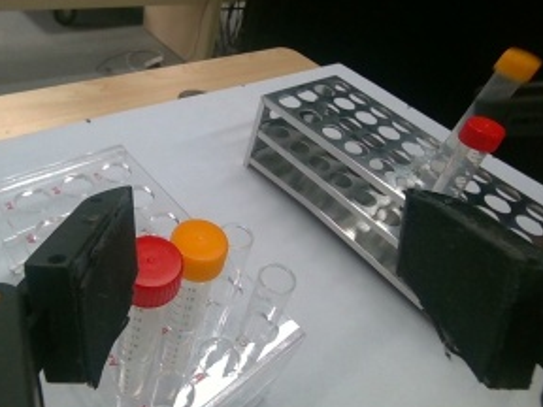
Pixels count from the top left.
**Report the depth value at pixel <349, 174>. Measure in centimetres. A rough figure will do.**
around 33 cm

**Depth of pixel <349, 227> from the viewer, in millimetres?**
around 327 mm

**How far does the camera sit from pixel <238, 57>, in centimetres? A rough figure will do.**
around 61 cm

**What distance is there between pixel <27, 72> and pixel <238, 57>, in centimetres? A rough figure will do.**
around 144 cm

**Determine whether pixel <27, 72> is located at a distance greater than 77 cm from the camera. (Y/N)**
Y

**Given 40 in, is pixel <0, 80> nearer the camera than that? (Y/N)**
N

